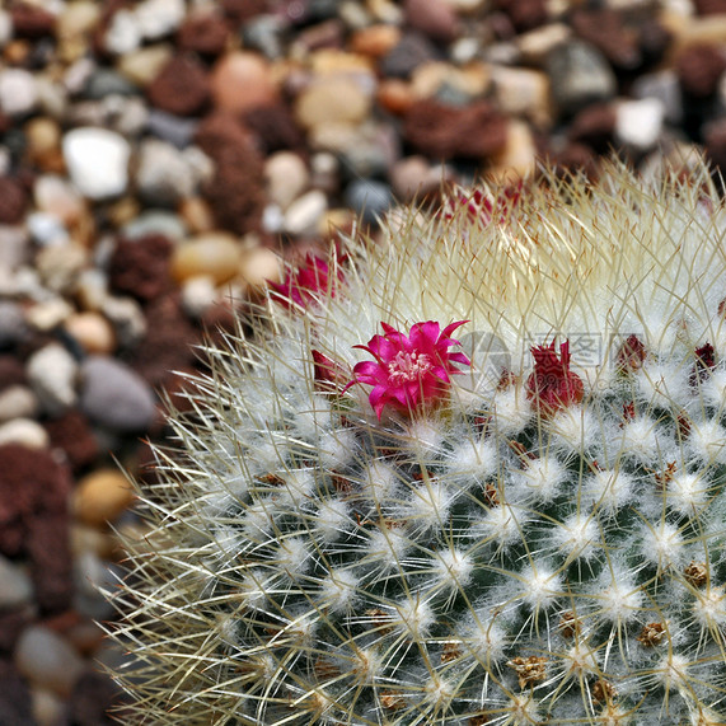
Jaw opening for the white pebble at (97, 162) (mm)? A rough figure will do. Digits only.
Answer: 13
Estimate the actual length of the red lava rock at (455, 129). [mm] A rough figure will do. Digits only.
Answer: 21
Tell me the distance from the camera to the white pebble at (97, 162). [mm] A rough figure will do. Digits only.
Answer: 282
What length does the pink flower at (410, 366) have (mm)? A rough figure will do. Digits only.
Answer: 15
